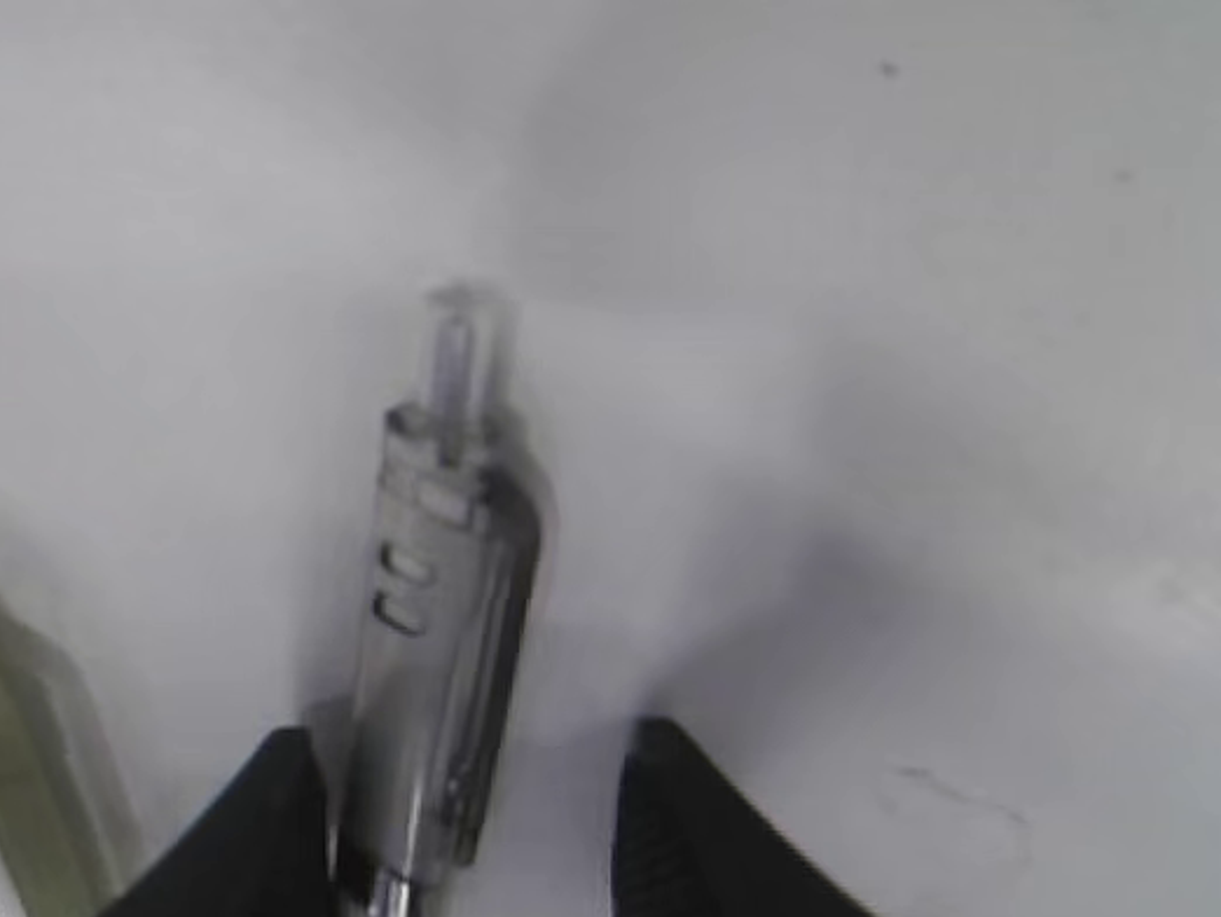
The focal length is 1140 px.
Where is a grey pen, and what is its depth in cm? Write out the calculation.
Location: (436, 614)
Endpoints: (355, 699), (505, 722)
Size in the image = √((505 - 355)² + (722 - 699)²) = 152 px
True size ≈ 1.5 cm
Distance = focal length × true size / size in the image = 1140 × 1.5 / 152 = 11.2 cm
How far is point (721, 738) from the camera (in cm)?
11.6
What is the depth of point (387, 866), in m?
0.115
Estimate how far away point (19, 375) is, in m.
0.111
